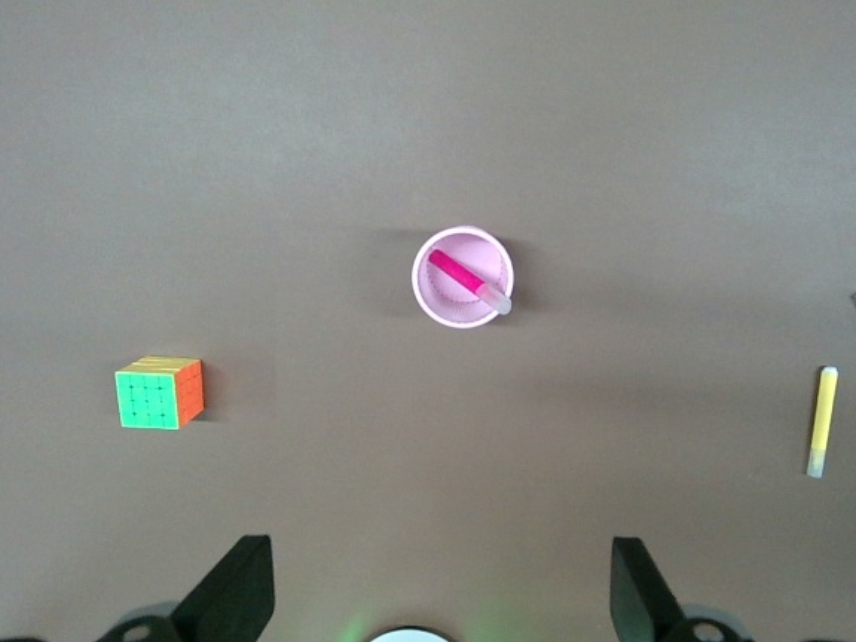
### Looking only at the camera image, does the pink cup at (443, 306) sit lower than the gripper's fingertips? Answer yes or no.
No.

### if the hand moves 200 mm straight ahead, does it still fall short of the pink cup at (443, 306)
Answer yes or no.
Yes.

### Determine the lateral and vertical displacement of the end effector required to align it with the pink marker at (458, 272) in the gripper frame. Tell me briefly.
Move the gripper 10 mm left and 105 mm up.

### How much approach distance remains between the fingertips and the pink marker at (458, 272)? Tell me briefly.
Around 396 mm forward.

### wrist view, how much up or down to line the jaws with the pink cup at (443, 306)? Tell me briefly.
Roughly 73 mm up.

